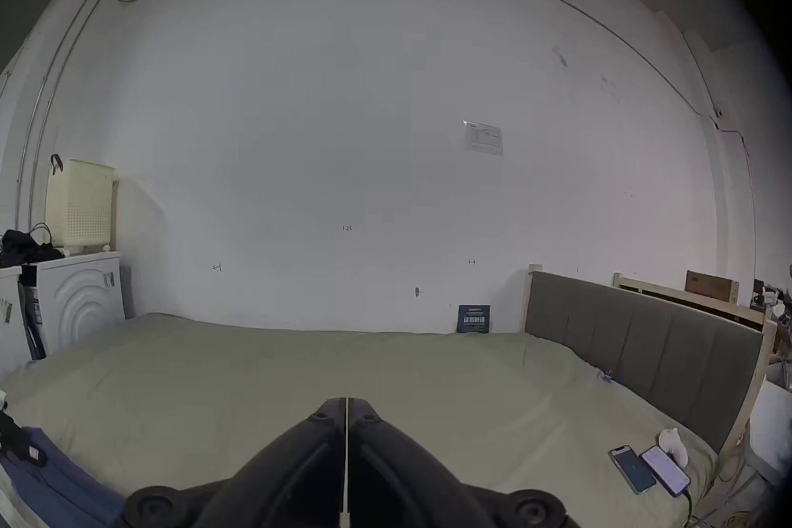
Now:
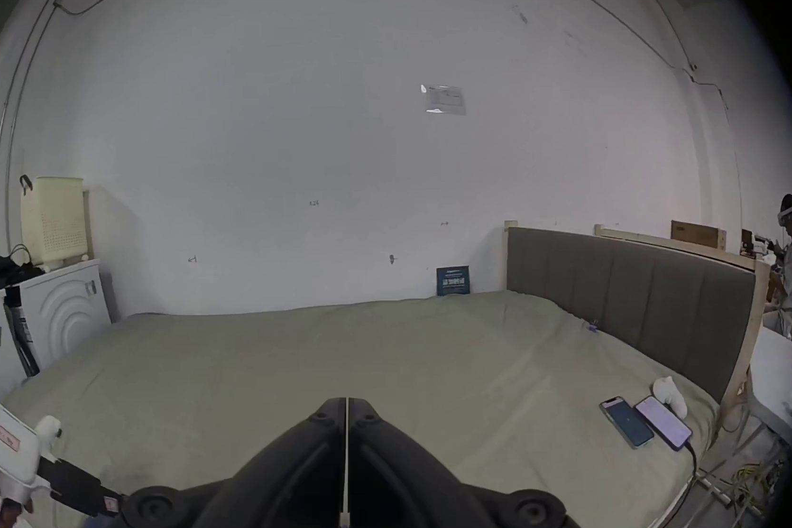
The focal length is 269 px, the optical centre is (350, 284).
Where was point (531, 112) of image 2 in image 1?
[563, 157]
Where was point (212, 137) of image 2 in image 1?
[252, 148]
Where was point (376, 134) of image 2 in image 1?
[414, 166]
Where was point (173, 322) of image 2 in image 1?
[190, 326]
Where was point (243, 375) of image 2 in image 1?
[264, 394]
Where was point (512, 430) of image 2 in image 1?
[529, 471]
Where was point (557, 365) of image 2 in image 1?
[572, 411]
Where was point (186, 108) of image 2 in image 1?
[227, 115]
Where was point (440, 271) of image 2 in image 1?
[462, 308]
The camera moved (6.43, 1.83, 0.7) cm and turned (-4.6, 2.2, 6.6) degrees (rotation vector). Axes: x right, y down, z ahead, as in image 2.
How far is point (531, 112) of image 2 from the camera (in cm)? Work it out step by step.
Same point in image 1: (563, 157)
Lens distortion: too large to triangulate
Depth by eye: about 108.5 cm
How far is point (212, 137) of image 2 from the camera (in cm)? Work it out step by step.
Same point in image 1: (252, 148)
Lens distortion: too large to triangulate
Depth by eye: about 106.5 cm
